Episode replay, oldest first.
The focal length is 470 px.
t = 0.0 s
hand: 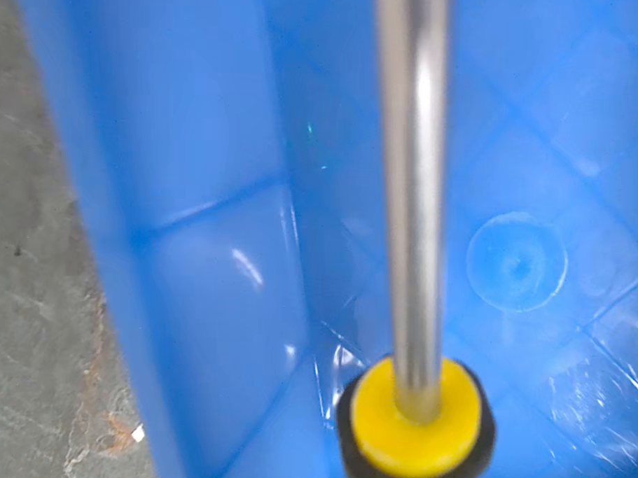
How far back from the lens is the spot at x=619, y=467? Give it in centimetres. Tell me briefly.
Somewhere near 11.4 cm.
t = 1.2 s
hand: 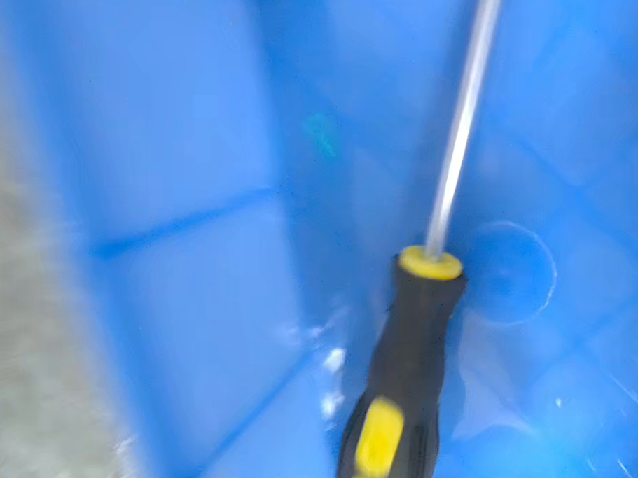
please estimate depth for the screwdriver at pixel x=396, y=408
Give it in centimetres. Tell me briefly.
Roughly 10.8 cm.
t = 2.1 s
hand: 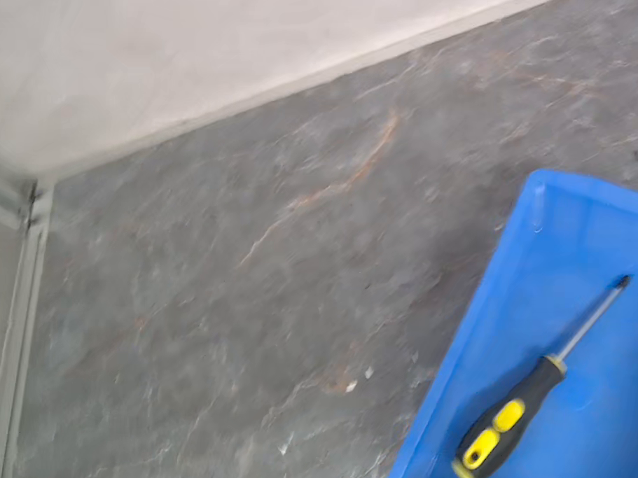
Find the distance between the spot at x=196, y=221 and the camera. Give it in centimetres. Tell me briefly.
The depth is 44.9 cm.
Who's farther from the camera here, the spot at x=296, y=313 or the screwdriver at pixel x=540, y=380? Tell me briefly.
Looks like the spot at x=296, y=313.
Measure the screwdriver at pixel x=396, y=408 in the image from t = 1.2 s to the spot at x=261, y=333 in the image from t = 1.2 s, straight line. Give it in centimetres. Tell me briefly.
I get 3.9 cm.
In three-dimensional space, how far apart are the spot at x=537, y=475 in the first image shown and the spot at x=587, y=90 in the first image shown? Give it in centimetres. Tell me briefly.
Approximately 10.0 cm.
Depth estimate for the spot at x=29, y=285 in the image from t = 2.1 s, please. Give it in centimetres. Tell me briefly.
Approximately 50.5 cm.
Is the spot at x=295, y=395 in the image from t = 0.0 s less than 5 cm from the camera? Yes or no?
No
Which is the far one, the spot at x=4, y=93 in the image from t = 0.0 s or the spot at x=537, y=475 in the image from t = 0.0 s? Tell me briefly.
The spot at x=4, y=93 in the image from t = 0.0 s, it's more distant.
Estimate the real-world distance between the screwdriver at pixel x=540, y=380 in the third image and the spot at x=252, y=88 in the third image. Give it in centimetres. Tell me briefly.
Roughly 37.0 cm in a straight line.
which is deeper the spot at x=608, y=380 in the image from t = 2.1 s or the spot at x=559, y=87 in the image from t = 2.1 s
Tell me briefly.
The spot at x=559, y=87 in the image from t = 2.1 s is the farther one.
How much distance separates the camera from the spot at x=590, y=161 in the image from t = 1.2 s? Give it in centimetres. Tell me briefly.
I'd estimate 9.0 cm.
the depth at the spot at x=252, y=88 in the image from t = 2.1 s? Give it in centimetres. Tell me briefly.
49.0 cm from the camera.
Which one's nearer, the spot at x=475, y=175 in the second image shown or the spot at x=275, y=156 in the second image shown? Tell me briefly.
The spot at x=475, y=175 in the second image shown is closest.
